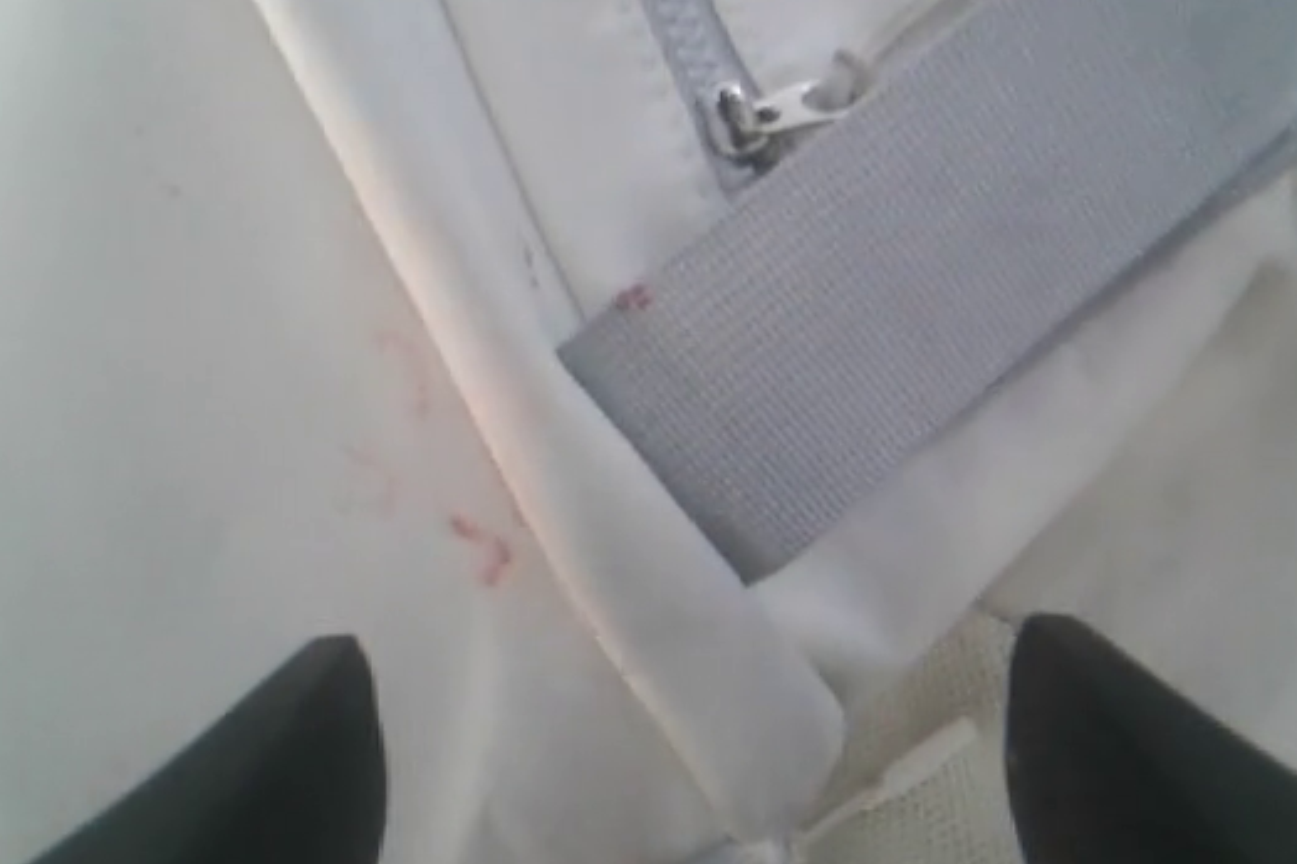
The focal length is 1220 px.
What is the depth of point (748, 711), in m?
0.14
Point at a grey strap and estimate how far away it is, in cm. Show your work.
Pixel: (1159, 68)
Endpoints: (911, 60), (1086, 306)
Span in the image = √((1086 - 911)² + (306 - 60)²) = 302 px
Actual span ≈ 3.7 cm
Depth = focal length × actual span / span in the image = 1220 × 3.7 / 302 = 14.9 cm
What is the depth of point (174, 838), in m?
0.08
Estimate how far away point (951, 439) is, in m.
0.16
